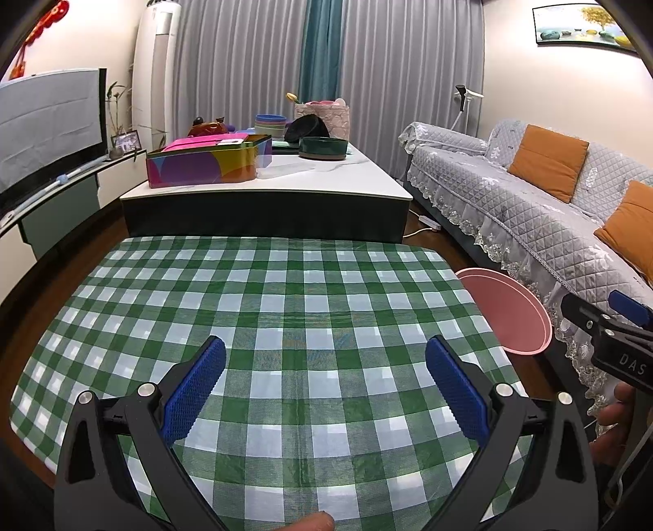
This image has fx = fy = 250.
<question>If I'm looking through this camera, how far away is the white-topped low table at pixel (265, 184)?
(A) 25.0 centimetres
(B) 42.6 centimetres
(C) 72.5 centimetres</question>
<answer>(B)</answer>
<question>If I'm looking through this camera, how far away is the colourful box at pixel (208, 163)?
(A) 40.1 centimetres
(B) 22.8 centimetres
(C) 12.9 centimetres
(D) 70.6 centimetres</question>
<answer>(A)</answer>
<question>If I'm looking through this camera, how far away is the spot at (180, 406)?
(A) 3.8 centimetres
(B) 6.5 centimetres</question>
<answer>(B)</answer>
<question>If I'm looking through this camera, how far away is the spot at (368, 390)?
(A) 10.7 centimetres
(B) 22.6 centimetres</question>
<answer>(B)</answer>
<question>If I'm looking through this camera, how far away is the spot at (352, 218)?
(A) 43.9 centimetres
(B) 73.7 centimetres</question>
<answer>(A)</answer>
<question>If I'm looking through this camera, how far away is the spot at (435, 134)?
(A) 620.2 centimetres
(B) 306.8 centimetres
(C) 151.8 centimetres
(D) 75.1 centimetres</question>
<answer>(C)</answer>
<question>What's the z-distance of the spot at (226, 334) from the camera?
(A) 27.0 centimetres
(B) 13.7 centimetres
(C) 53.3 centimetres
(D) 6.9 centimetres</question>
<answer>(A)</answer>
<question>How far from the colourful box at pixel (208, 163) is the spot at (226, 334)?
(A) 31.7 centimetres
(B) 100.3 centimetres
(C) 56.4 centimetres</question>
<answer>(A)</answer>
